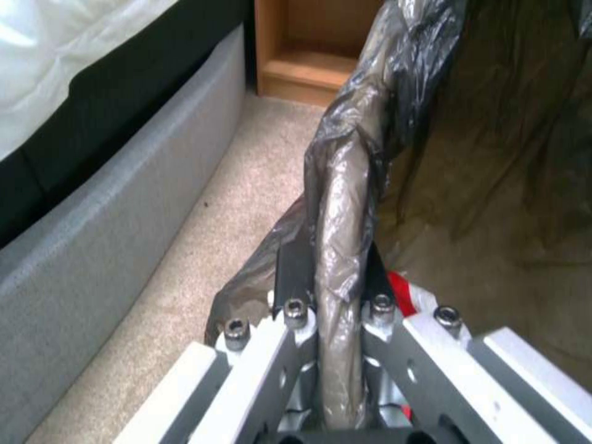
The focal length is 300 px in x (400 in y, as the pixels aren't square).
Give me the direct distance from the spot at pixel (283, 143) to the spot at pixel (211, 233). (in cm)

31.4 centimetres.

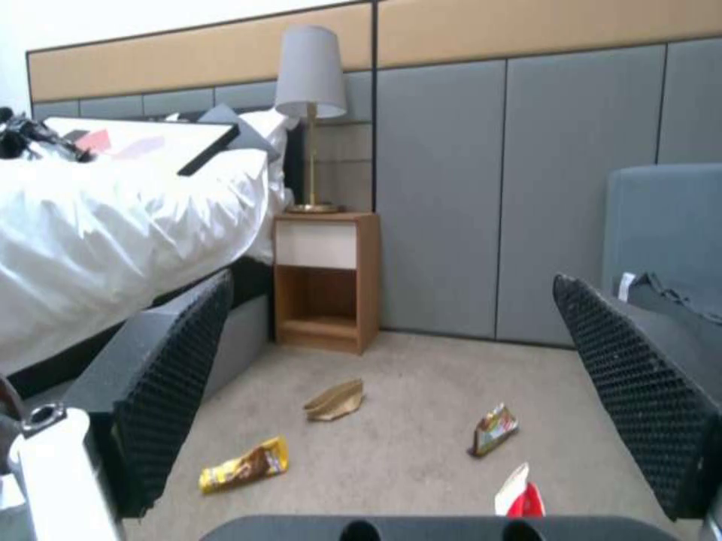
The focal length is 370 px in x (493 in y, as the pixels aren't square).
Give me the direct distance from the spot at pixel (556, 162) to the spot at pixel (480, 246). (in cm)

40.3 centimetres.

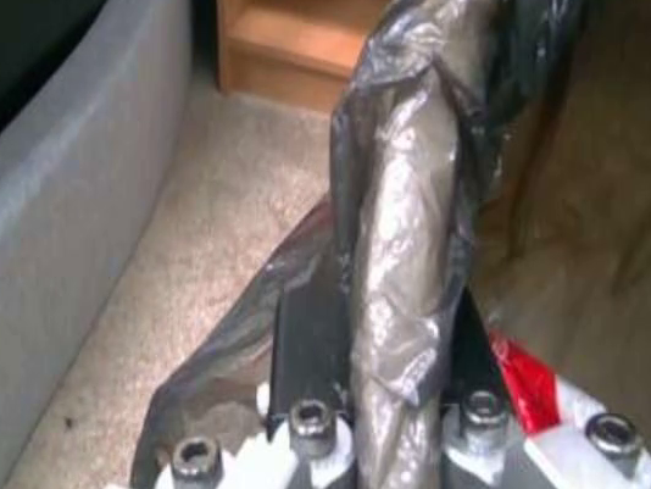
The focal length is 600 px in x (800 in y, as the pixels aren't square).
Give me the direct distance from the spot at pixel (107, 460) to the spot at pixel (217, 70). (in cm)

49.7 centimetres.

